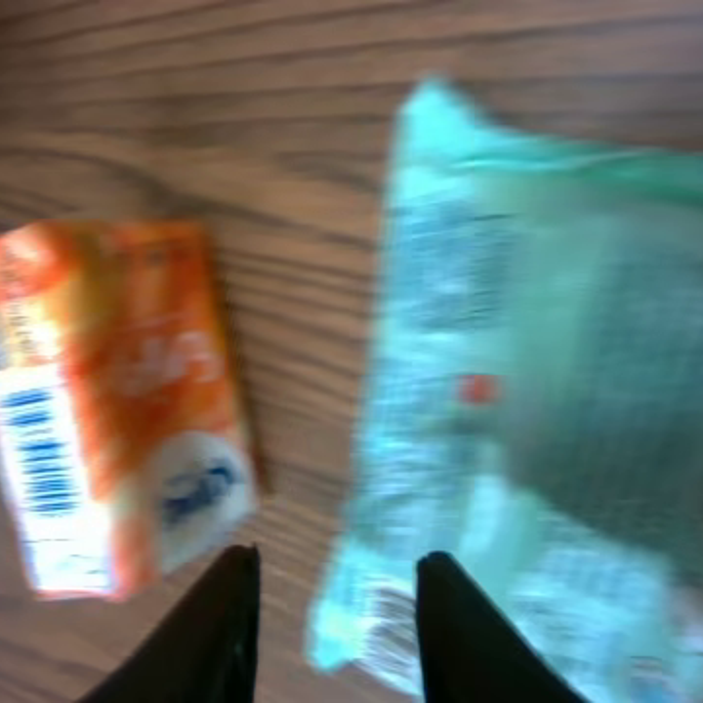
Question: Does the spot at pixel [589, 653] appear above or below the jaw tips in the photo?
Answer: Below

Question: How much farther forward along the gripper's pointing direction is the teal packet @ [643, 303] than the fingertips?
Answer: Around 0.5 inches

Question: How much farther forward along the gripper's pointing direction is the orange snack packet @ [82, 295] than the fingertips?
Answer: Around 1.7 inches

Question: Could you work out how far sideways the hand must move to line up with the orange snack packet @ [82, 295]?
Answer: 2.0 inches left

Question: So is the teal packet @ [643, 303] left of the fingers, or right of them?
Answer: Right

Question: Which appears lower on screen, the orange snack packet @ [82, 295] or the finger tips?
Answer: The finger tips

